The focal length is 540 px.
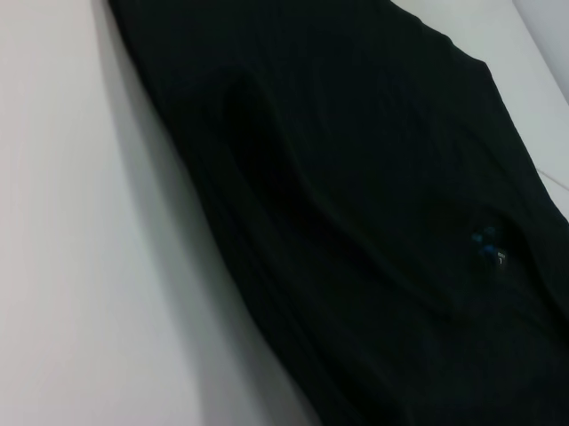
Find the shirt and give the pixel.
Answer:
(356, 204)

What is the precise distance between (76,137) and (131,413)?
10.1 cm

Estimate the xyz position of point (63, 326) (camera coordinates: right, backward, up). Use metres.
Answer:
(-0.065, -0.165, -0.033)

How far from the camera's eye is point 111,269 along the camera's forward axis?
18.5 centimetres

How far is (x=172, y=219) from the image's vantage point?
0.21m

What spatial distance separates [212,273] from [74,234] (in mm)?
57

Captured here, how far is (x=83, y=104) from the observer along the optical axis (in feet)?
0.70

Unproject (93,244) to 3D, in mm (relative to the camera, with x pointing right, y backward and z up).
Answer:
(-63, -185, -10)

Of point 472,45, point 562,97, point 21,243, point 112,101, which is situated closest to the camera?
point 21,243

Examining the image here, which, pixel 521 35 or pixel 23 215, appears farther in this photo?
pixel 521 35

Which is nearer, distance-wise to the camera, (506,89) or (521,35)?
(506,89)

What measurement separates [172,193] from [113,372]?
0.08 metres

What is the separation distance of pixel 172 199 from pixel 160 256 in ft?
0.09

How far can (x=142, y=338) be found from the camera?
7.12 inches

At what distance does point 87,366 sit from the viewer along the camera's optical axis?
0.16 m

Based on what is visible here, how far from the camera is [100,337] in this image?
0.17m

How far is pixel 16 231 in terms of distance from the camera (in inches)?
6.64

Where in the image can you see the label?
(487, 244)

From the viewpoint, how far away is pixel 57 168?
0.19 m
